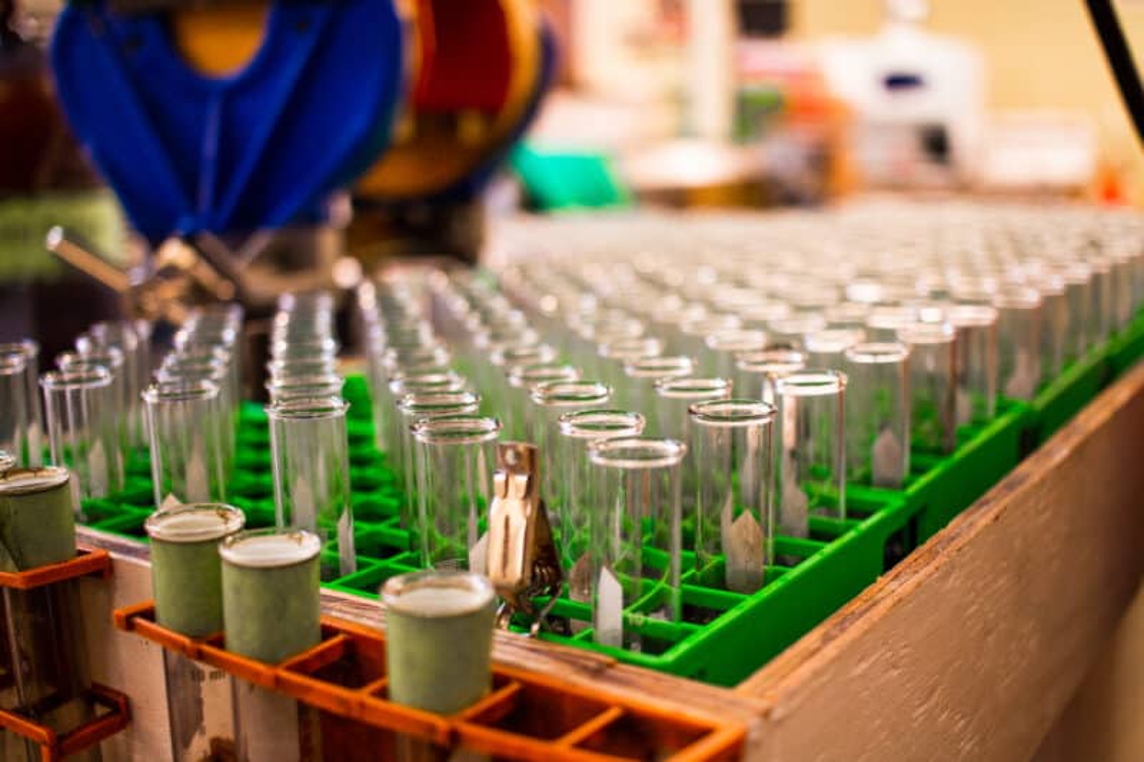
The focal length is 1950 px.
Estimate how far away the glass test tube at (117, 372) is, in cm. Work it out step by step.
Edge pixels: (55, 357), (128, 452)
Physical size ≈ 4.3 cm
Size in the image = √((128 − 55)² + (452 − 357)²) = 120 px
Distance from the camera = focal length × physical size / size in the image = 1950 × 4.3 / 120 = 69.9 cm
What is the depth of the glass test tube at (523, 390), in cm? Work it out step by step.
Edge pixels: (569, 364), (510, 437)
Physical size ≈ 3.2 cm
Size in the image = √((569 − 510)² + (437 − 364)²) = 94 px
Distance from the camera = focal length × physical size / size in the image = 1950 × 3.2 / 94 = 66.4 cm
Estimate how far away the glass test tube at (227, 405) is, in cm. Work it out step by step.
Edge pixels: (162, 358), (235, 451)
Physical size ≈ 4.1 cm
Size in the image = √((235 − 162)² + (451 − 358)²) = 118 px
Distance from the camera = focal length × physical size / size in the image = 1950 × 4.1 / 118 = 67.8 cm
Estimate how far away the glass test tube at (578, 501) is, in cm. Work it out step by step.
Edge pixels: (631, 411), (570, 599)
Physical size ≈ 5.7 cm
Size in the image = √((631 − 570)² + (599 − 411)²) = 198 px
Distance from the camera = focal length × physical size / size in the image = 1950 × 5.7 / 198 = 56.1 cm
